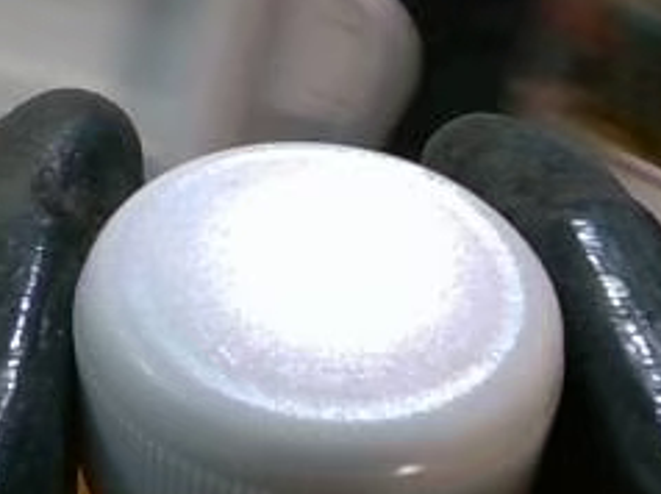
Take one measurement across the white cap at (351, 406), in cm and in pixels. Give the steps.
True span ≈ 2.6 cm
Edges: (84, 406), (554, 406)
Span in pixels = 554 - 84 = 470 px
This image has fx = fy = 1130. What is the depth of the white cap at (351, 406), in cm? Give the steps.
Depth = focal length × true span / span in pixels = 1130 × 2.6 / 470 = 6.3 cm
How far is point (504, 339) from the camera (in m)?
0.063
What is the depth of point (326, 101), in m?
0.957
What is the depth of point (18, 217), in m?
0.073
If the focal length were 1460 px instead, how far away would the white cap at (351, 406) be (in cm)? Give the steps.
Depth = focal length × true span / span in pixels = 1460 × 2.6 / 470 = 8.1 cm
